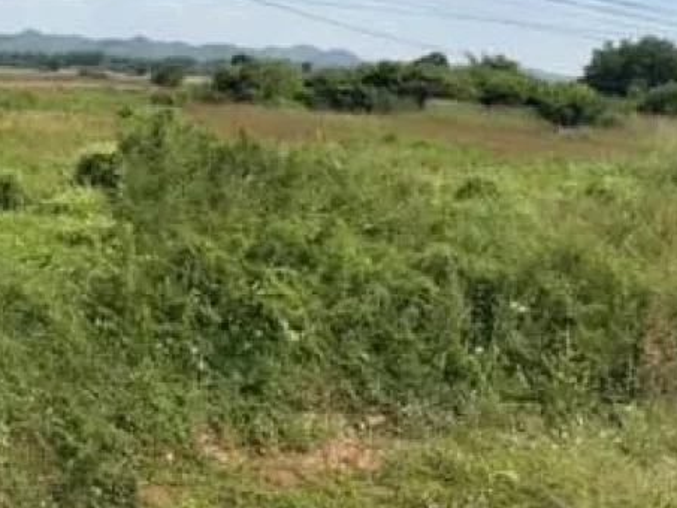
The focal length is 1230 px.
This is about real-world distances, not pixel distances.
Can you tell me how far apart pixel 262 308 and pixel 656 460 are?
256 centimetres

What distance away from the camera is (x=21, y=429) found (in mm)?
6055

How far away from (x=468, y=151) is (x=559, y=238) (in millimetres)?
17501

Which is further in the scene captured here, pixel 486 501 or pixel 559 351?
pixel 559 351

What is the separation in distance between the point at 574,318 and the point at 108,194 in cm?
553

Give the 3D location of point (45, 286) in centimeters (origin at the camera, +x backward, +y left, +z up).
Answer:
(-774, 176, -19)

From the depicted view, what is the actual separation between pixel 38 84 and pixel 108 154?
46.6 metres

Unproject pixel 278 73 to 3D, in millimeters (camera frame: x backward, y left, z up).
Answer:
(-46659, 2233, 6793)

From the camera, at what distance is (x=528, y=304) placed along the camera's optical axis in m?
8.97

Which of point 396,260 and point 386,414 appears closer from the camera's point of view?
point 386,414

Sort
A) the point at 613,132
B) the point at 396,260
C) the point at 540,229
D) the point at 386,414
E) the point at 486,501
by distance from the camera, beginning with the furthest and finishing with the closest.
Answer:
the point at 613,132
the point at 540,229
the point at 396,260
the point at 386,414
the point at 486,501

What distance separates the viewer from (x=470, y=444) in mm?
7126

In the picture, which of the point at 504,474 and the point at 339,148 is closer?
the point at 504,474

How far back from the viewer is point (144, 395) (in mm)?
6770

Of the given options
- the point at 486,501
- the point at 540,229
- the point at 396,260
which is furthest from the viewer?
the point at 540,229

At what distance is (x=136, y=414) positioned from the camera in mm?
6563

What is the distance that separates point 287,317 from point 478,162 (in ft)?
53.8

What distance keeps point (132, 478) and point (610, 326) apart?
170 inches

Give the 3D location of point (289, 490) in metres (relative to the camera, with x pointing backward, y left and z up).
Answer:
(-6.19, 0.23, -1.16)

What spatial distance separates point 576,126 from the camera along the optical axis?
41.0m

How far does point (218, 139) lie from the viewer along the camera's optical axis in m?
12.0

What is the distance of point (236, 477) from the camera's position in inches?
249

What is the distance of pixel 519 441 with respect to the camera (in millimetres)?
7228
